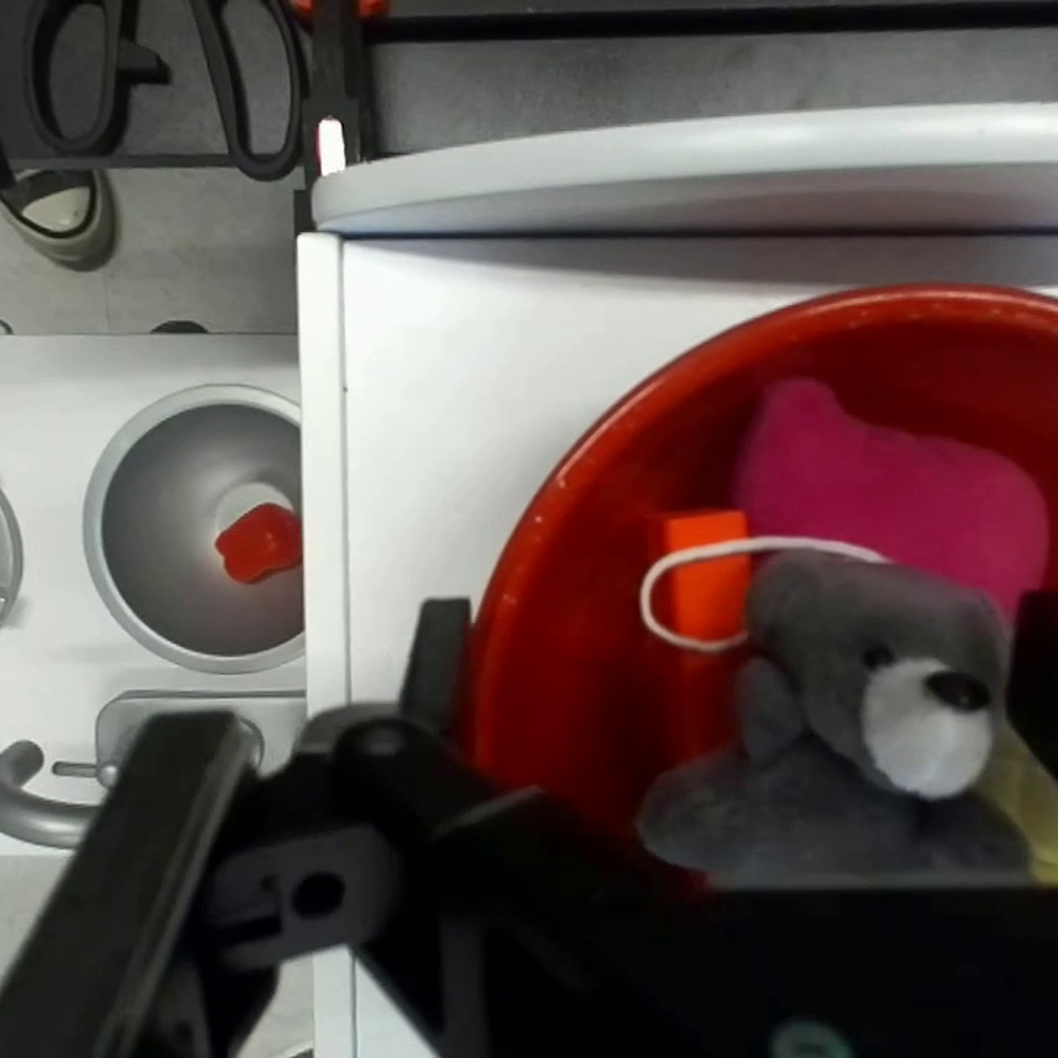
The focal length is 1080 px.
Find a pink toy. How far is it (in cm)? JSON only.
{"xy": [895, 485], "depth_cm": 19.5}
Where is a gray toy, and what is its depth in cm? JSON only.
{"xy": [866, 706], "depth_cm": 15.6}
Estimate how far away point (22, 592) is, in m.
0.609
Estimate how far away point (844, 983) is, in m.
0.078
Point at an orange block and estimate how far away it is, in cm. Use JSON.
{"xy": [709, 573], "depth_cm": 19.0}
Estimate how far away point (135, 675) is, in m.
0.614
